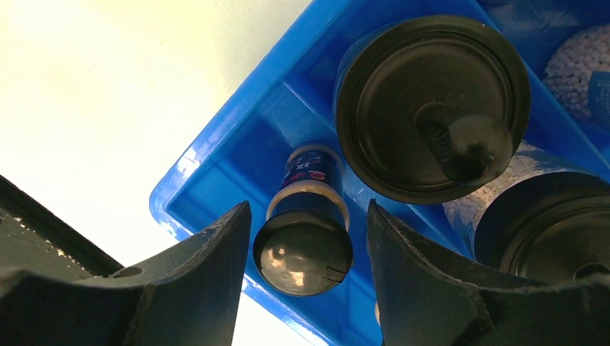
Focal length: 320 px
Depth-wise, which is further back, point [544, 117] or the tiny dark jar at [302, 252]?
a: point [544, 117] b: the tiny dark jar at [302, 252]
a
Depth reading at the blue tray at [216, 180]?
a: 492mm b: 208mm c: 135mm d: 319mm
b
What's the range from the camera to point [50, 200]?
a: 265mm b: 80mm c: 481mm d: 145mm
a
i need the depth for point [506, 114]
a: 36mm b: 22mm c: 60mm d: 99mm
d
